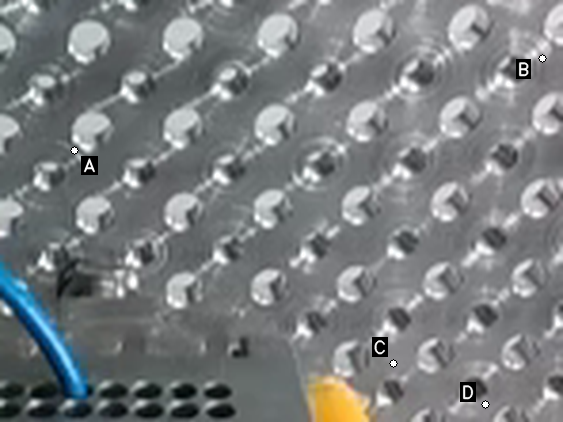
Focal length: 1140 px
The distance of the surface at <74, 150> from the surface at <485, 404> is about 4.7 inches.
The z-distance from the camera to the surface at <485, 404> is 11.4 inches.
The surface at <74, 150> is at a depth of 9.8 inches.
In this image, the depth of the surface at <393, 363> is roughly 11.1 inches.
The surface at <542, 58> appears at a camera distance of 10.2 inches.
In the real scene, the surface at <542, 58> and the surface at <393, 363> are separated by 3.1 inches, point to point.
